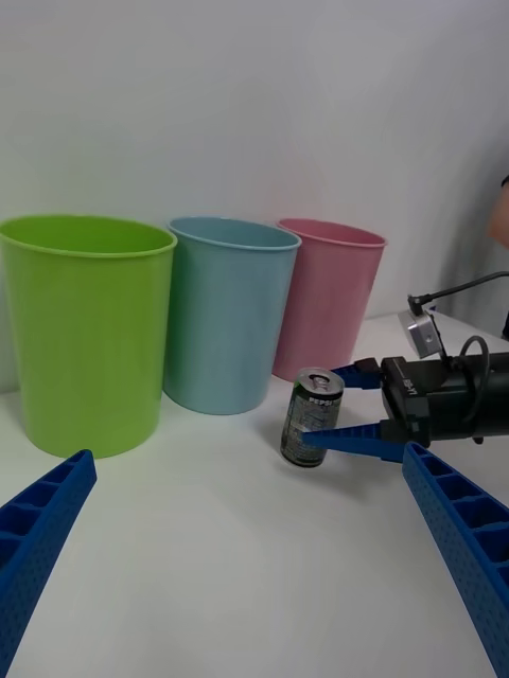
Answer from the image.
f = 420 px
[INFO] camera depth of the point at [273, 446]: 461 millimeters.
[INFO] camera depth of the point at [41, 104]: 422 millimeters.
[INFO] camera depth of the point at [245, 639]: 272 millimeters.
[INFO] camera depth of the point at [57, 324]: 355 millimeters.
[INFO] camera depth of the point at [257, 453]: 448 millimeters.
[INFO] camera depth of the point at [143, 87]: 464 millimeters.
